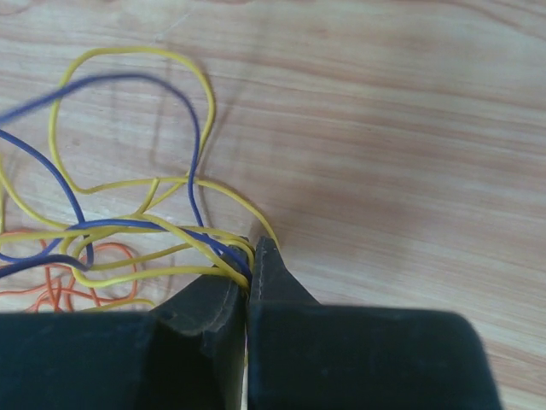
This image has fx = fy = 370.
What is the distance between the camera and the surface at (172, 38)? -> 13 cm
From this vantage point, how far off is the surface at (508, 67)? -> 12 cm
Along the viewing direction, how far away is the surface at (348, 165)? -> 14 cm
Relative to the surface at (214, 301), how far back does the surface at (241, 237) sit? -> 6 cm
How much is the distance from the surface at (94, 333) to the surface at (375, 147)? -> 12 cm
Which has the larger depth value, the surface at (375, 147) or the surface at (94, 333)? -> the surface at (375, 147)
